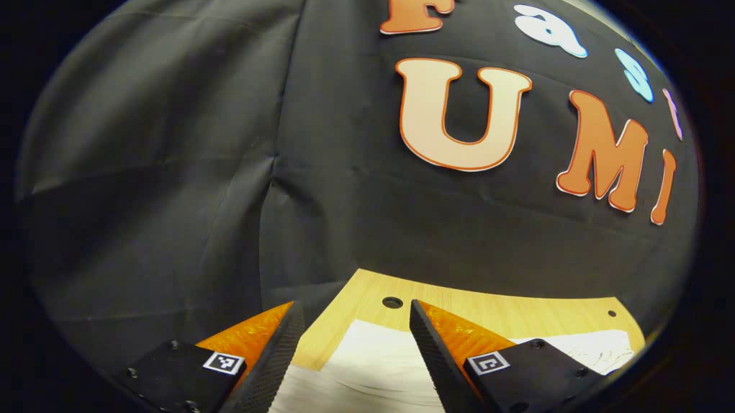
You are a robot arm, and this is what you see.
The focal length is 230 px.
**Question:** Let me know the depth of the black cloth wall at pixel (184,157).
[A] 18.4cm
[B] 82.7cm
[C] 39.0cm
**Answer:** C

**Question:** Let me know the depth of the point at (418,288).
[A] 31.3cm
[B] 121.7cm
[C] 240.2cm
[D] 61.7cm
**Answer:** D

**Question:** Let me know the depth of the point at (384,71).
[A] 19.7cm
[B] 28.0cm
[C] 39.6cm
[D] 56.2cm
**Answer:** D

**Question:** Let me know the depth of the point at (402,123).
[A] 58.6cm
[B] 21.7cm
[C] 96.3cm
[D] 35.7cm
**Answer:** A

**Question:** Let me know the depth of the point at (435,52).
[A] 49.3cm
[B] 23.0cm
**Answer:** A

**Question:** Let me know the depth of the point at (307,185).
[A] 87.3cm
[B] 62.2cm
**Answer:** B

